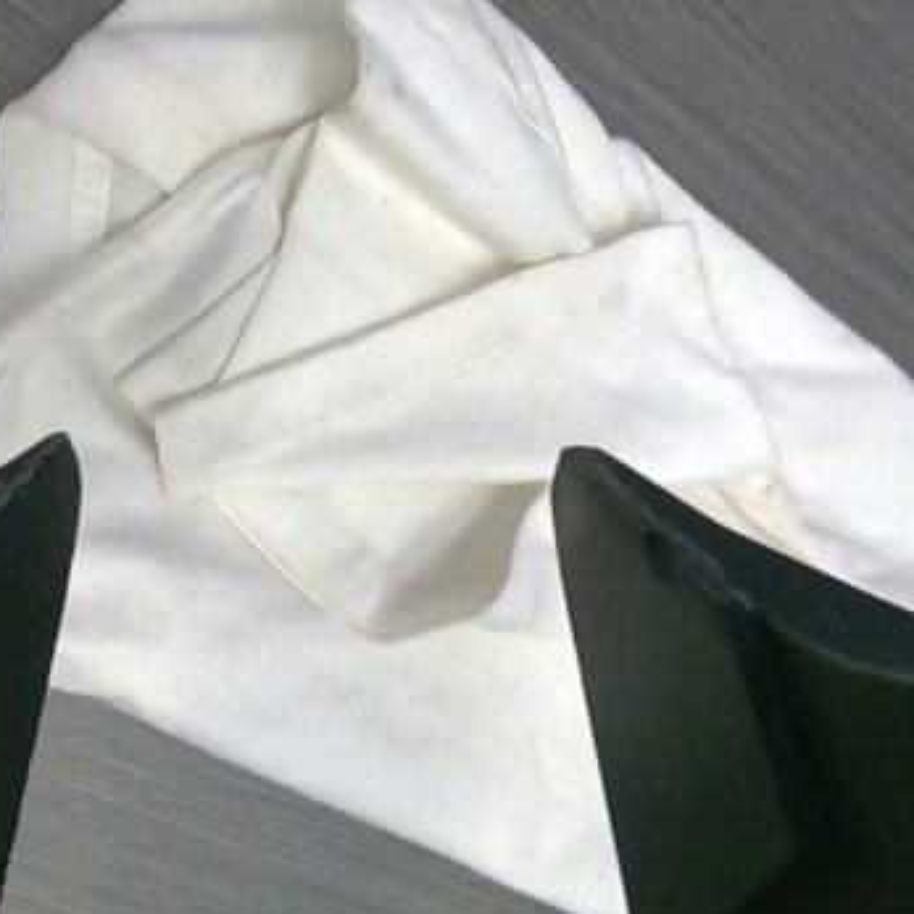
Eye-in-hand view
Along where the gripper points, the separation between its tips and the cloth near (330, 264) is 122 millimetres.
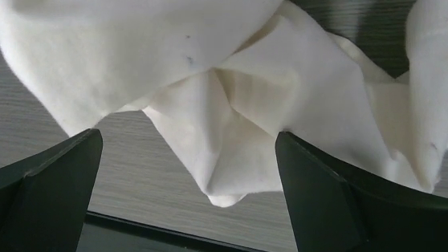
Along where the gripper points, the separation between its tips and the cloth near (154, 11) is 25 millimetres.
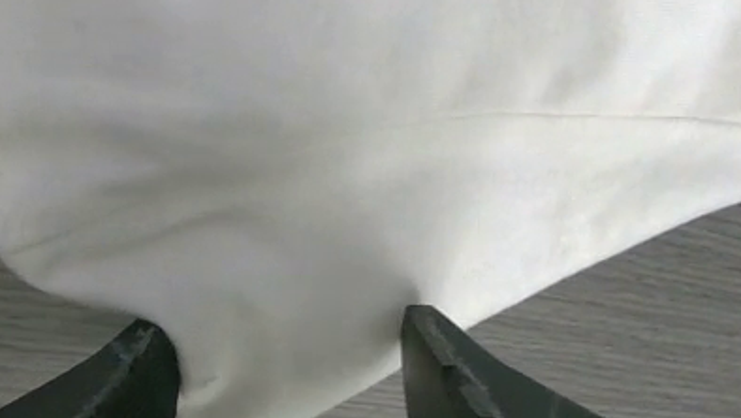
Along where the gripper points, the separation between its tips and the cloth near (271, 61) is 22 millimetres.
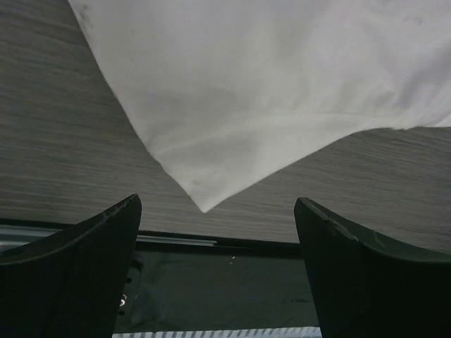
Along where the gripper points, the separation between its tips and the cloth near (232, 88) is 89 millimetres.
